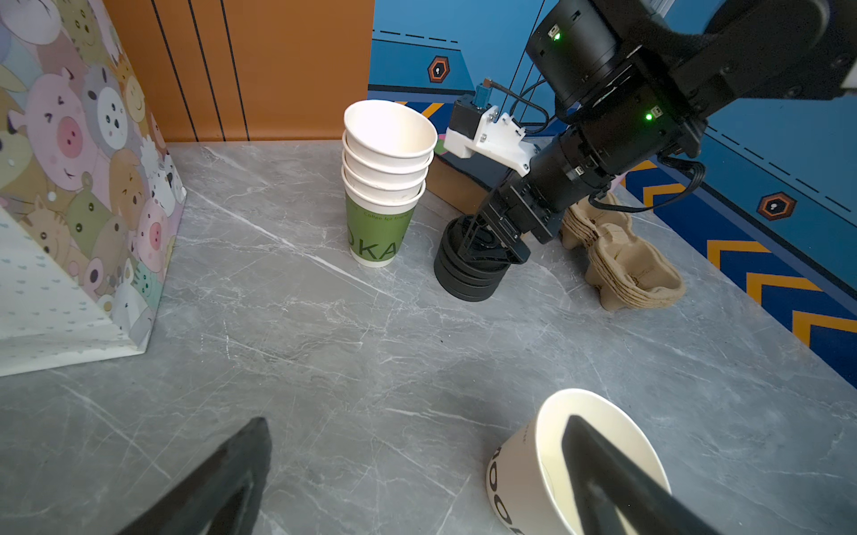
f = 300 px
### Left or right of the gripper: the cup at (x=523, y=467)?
Right

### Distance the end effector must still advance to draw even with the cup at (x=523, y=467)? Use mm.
57 millimeters

